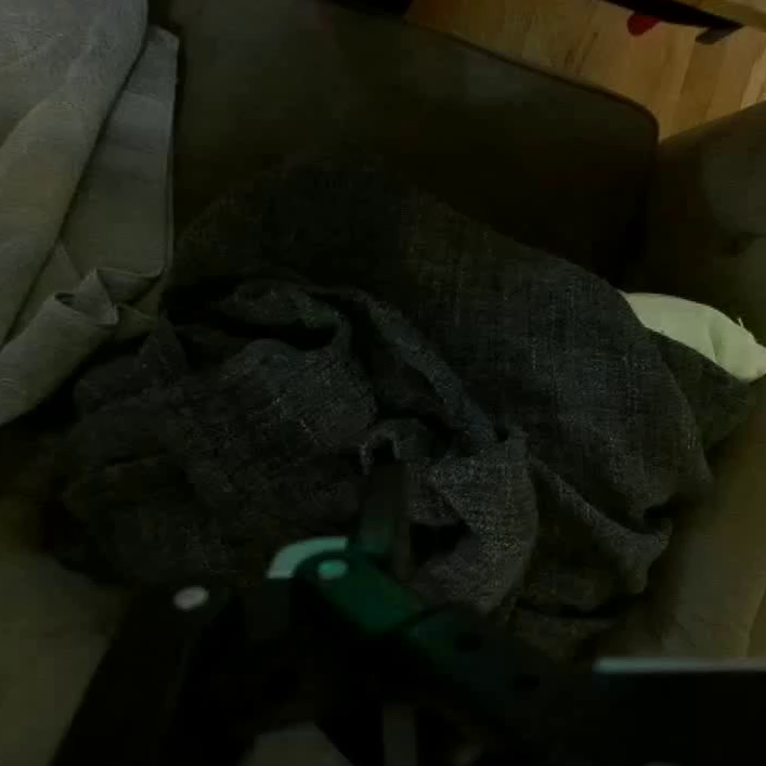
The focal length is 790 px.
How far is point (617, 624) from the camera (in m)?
0.72
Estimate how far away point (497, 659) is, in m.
0.09
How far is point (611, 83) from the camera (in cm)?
133.2
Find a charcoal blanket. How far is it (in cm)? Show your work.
Location: (471, 356)
Opposite edges: (161, 323), (641, 593)
Size in the image = sqrt((641 - 161)**2 + (593 - 323)**2) = 551 px
Actual size ~ 43.8 cm
Depth = focal length * actual size / size in the image = 790 * 43.8 / 551 = 62.8 cm
